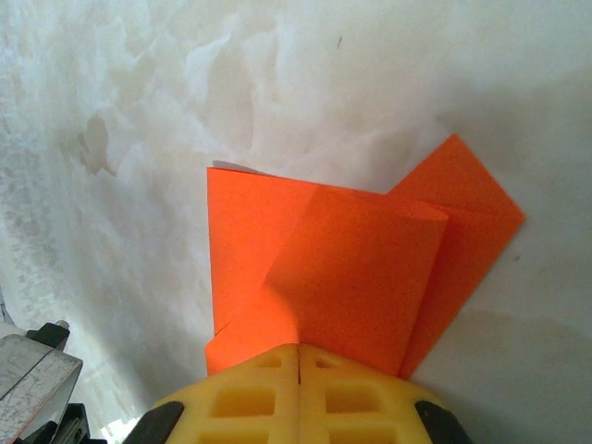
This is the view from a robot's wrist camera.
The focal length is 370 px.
true distance the spot at (500, 421) to the spot at (125, 76): 15.0 cm
the spot at (171, 45) to the spot at (287, 264) dist: 7.6 cm
the spot at (500, 421) vs the spot at (230, 201) closest: The spot at (500, 421)
depth order the spot at (91, 343) vs the spot at (72, 68) - farther: The spot at (91, 343)
Euclidean distance the spot at (230, 201) to the spot at (72, 68): 13.2 cm
the spot at (171, 45) depth (from camera): 10.8 cm
